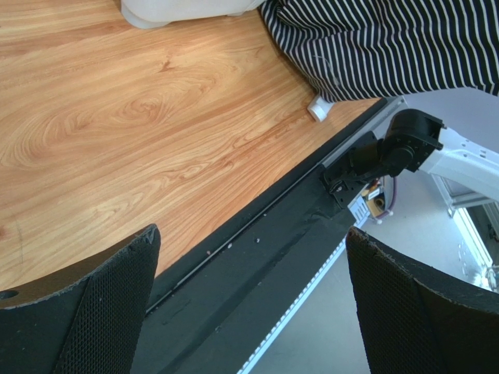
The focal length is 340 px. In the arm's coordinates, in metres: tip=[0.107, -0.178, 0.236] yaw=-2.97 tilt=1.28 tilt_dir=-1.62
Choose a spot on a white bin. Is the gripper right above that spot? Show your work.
White bin: pixel (146, 16)
Where the gripper would land: (113, 271)
Gap right in the picture ≈ -0.012 m (measured in the arm's xy plane; from this camera angle, the point appears right of the landing spot)
Gap up in the picture ≈ 0.285 m
Picture right, in the arm's axes = (cos(yaw), sin(yaw)) = (cos(-2.97), sin(-2.97)) = (-0.985, -0.171)
Picture up, in the arm's axes = (-sin(yaw), cos(yaw)) = (0.171, -0.985)
Move = gap right * picture right + gap up * picture up = -0.012 * (-0.985, -0.171) + 0.285 * (0.171, -0.985) = (0.061, -0.279) m
Goal = tip + move = (0.107, -0.178) + (0.061, -0.279) = (0.168, -0.457) m
Distance to move = sqrt(0.061^2 + (-0.279)^2) = 0.286 m
Lined up (within 0.02 m)? 0.286 >= 0.02, so no
